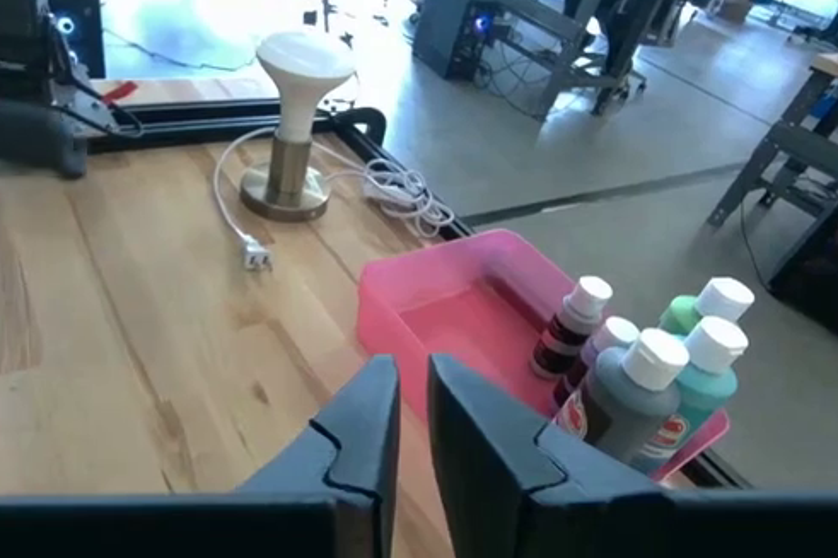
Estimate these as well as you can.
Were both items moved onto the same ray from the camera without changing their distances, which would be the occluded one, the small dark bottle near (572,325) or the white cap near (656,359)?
the small dark bottle

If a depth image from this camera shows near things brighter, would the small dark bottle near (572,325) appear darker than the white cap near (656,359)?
yes

